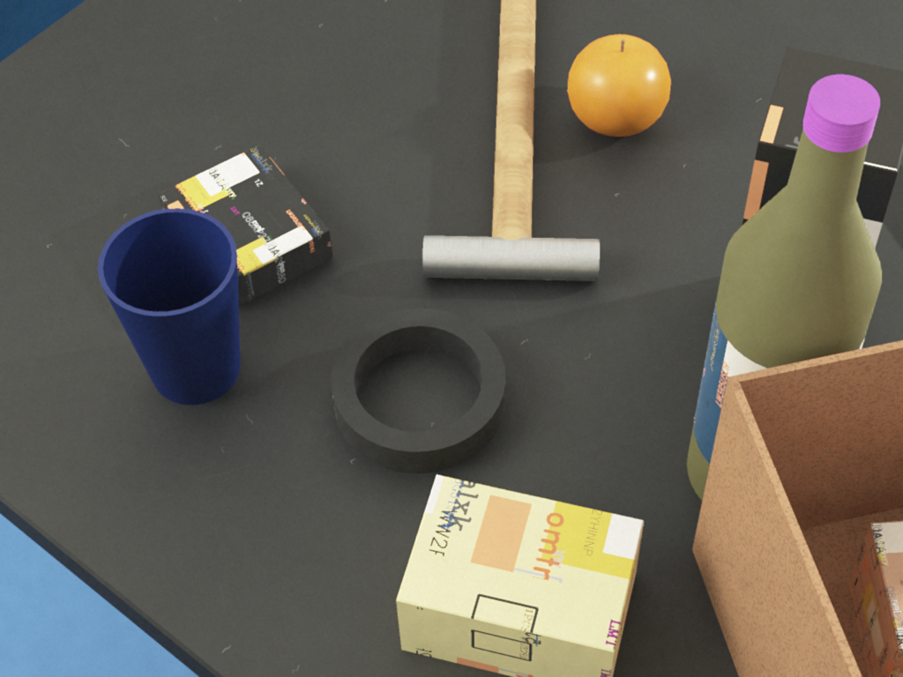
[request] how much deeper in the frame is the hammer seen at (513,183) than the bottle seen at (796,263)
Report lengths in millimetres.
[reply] Taking the bottle seen at (796,263) as the reference, the hammer seen at (513,183) is farther away by 289 millimetres.
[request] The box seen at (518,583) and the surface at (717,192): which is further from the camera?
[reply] Of the pair the box seen at (518,583) and the surface at (717,192), the one farther out is the surface at (717,192).
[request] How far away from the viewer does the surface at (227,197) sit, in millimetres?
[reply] Seen from the camera, the surface at (227,197) lies at a depth of 1018 millimetres.
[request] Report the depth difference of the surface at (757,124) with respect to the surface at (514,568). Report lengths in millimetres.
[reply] The range offset of the surface at (757,124) beyond the surface at (514,568) is 263 millimetres.
